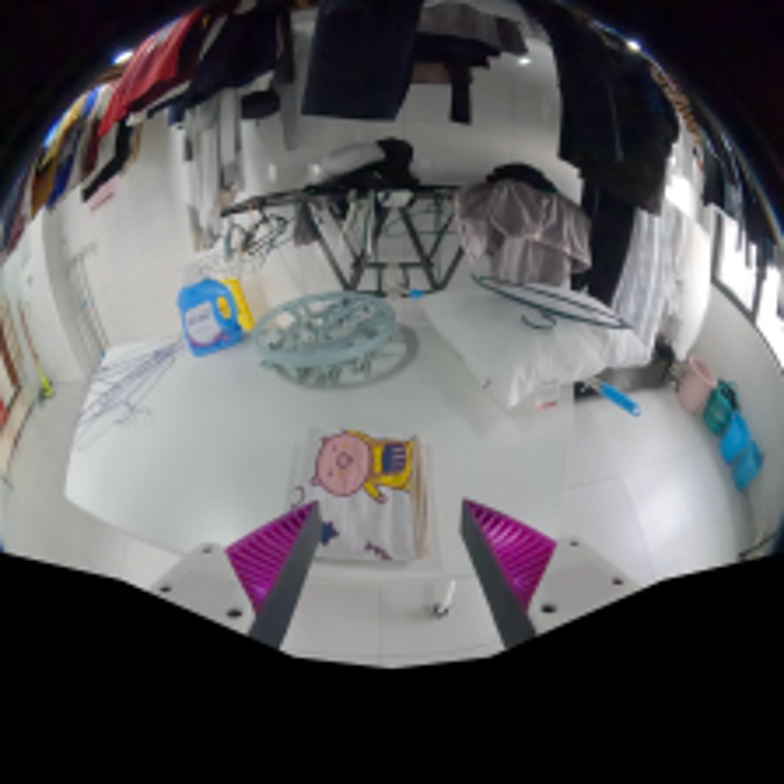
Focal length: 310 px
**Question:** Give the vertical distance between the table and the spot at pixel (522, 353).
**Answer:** 11.4 centimetres

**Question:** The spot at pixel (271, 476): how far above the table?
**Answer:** 0.0 centimetres

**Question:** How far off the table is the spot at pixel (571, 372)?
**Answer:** 8.2 centimetres

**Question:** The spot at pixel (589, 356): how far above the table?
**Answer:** 10.3 centimetres

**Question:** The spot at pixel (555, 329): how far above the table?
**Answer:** 14.3 centimetres

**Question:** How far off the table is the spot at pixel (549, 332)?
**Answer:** 13.9 centimetres

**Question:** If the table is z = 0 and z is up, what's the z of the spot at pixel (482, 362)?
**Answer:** 8.0 centimetres

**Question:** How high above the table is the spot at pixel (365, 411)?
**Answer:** 0.0 centimetres

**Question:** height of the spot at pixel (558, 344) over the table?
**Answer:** 12.6 centimetres

